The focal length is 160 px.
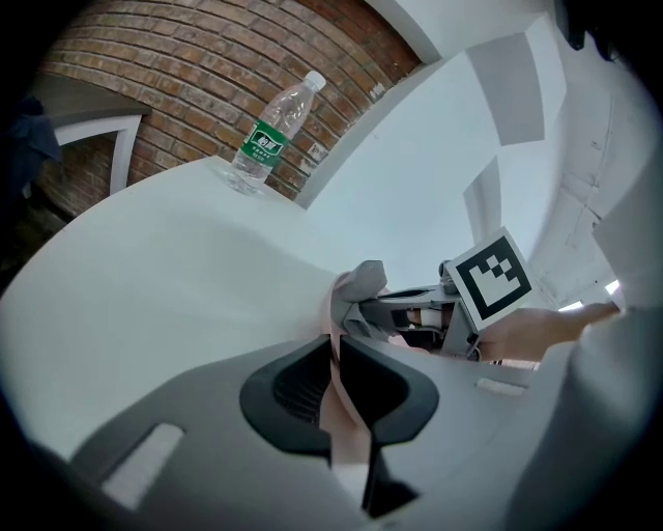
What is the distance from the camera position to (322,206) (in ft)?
1.361

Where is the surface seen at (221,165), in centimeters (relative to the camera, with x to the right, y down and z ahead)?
(-23.1, -19.8, 25.1)

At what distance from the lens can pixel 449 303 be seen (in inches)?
4.85

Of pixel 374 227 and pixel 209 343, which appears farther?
pixel 374 227

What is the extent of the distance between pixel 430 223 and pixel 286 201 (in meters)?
0.531

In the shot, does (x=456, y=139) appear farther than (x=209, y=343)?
Yes

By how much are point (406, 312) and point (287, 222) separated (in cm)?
24.4

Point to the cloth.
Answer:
(366, 278)

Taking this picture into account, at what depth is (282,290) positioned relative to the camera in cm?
16.1

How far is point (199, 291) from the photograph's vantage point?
0.316ft

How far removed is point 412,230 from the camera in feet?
1.814

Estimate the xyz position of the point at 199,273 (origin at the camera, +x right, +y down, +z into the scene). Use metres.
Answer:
(-0.110, 0.010, 0.105)

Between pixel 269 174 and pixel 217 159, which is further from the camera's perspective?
pixel 269 174

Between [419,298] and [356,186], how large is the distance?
347 mm

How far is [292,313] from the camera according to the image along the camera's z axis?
149 millimetres

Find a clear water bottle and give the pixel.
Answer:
(270, 134)

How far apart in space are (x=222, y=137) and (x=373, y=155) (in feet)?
1.559

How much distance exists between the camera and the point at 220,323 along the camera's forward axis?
95 millimetres

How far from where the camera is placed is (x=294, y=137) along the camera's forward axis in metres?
0.425
